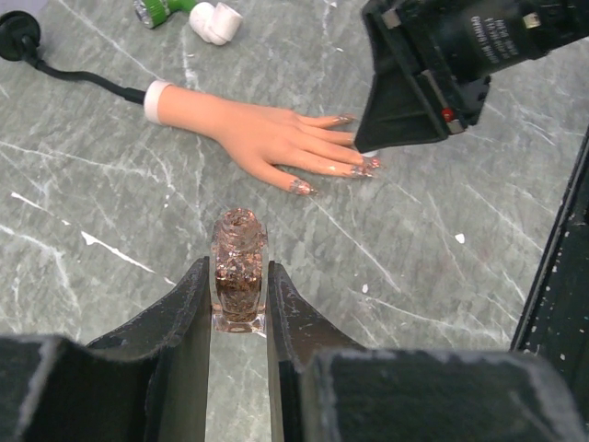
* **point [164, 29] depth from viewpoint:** 51.7 centimetres
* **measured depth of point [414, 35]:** 22.8 centimetres
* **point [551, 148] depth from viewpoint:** 43.4 centimetres
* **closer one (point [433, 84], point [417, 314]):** Point [433, 84]
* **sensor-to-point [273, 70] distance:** 48.4 centimetres
